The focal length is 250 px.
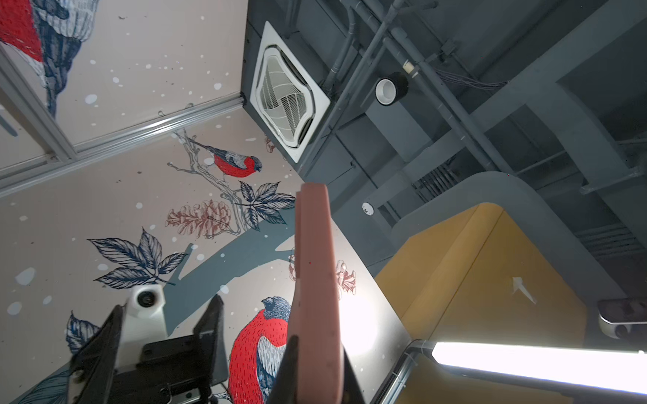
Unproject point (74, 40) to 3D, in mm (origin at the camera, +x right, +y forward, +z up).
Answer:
(-495, 475, 300)

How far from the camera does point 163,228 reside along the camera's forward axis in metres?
0.654

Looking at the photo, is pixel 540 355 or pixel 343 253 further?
pixel 343 253

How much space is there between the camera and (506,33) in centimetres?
181.0

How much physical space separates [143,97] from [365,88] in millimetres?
1807

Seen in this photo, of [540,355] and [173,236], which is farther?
[173,236]

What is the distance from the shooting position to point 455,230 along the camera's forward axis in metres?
1.493

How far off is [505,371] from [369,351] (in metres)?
0.347

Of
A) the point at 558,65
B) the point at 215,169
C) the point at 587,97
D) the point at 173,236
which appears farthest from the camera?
the point at 587,97

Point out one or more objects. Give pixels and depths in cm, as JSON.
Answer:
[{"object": "pink case", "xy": [314, 275], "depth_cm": 7.1}]

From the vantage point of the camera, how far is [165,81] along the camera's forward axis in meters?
0.679

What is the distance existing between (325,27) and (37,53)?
7.031 ft

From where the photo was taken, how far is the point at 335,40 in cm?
214.6

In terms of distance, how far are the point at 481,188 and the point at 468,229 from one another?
1.060ft

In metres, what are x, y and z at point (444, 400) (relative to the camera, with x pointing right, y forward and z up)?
(0.415, 0.874, -0.642)

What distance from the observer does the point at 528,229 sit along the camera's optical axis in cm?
146.0

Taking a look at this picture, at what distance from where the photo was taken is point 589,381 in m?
0.435

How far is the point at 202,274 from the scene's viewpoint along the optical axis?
648 millimetres
